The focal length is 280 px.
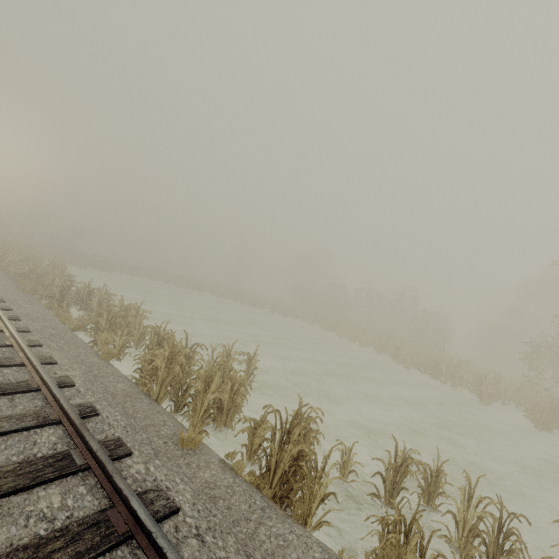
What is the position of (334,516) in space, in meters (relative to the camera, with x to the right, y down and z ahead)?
(1.06, 4.55, 5.36)

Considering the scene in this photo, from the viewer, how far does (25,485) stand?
124 inches

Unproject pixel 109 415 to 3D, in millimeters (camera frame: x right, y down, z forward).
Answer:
(-2977, 2380, 4898)

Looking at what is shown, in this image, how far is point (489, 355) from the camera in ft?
108

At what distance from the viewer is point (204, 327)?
1986 cm

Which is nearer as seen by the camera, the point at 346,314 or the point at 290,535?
the point at 290,535

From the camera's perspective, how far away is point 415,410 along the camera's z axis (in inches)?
494

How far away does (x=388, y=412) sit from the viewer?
11500 millimetres

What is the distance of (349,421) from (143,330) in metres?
8.15

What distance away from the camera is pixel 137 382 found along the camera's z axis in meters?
7.65

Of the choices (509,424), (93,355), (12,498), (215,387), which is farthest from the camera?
(509,424)

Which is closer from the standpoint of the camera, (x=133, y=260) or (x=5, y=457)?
(x=5, y=457)

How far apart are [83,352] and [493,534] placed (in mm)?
9463

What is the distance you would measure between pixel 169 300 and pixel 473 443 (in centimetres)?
2687

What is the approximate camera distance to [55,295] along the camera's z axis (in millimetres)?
13164

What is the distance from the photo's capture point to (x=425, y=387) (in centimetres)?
1734

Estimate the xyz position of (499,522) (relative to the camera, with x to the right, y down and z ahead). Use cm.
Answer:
(333, 369, 424)

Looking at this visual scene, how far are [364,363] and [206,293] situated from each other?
27.2m

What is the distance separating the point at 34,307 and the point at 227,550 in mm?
11927

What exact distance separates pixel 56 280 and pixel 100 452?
589 inches

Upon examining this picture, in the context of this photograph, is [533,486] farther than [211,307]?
No

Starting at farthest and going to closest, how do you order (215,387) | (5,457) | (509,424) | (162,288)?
1. (162,288)
2. (509,424)
3. (215,387)
4. (5,457)

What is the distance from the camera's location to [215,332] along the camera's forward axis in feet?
63.3
